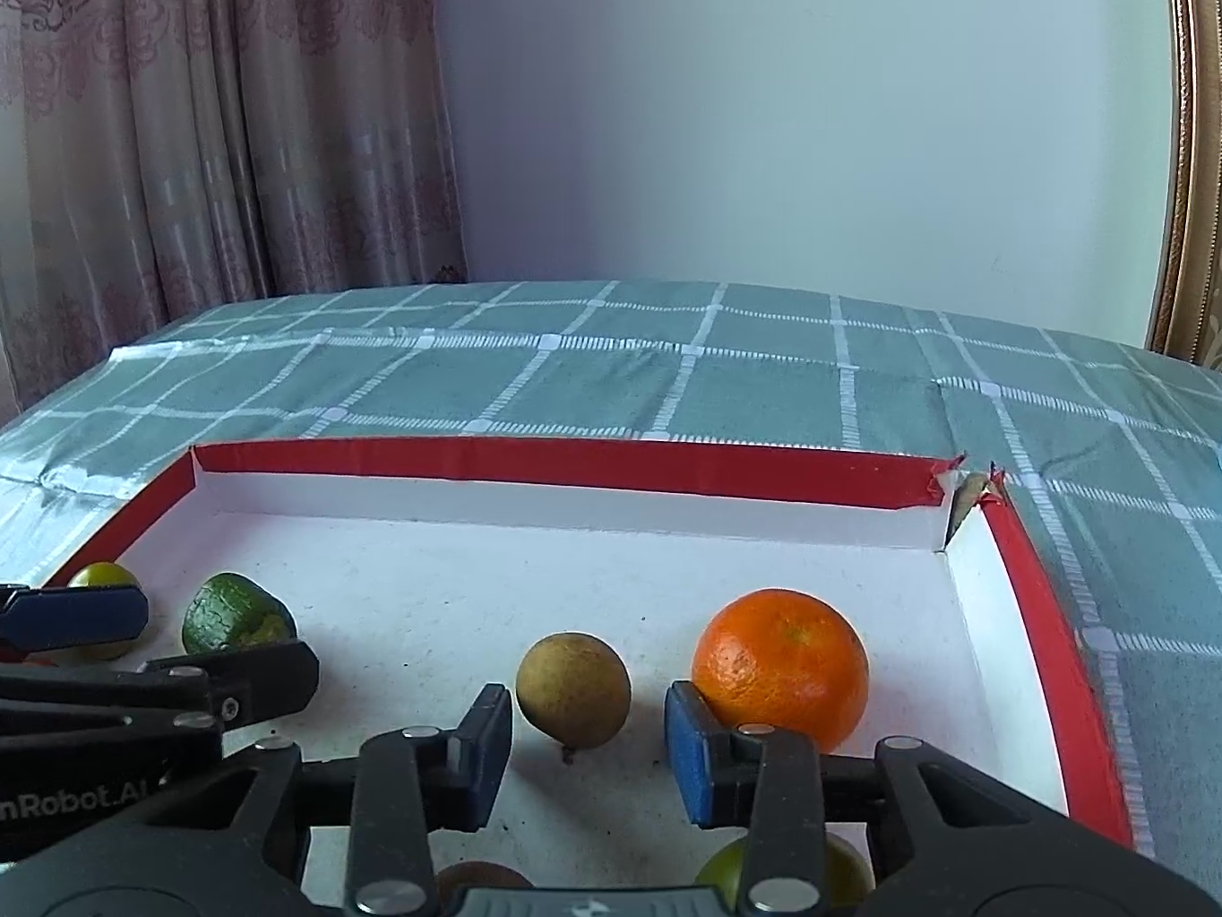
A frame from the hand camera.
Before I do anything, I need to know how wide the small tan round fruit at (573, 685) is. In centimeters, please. Around 2.9 cm
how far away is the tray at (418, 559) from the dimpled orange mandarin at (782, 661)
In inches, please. Around 5.4 in
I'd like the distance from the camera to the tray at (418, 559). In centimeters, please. Around 23.3 cm
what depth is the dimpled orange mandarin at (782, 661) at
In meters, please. Around 0.147 m
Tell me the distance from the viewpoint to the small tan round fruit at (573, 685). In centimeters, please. Around 15.7 cm
